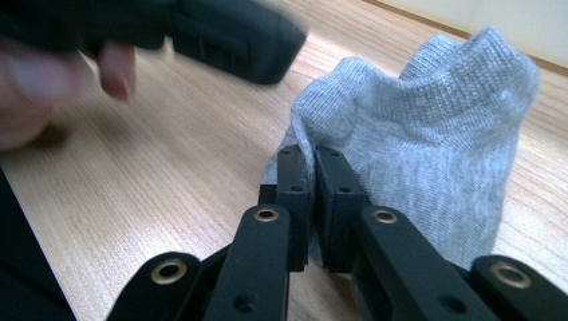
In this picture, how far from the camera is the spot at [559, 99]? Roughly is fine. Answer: 13 centimeters
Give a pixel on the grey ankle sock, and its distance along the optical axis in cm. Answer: [429, 134], 9 centimeters
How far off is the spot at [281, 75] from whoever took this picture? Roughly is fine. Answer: 10 centimeters
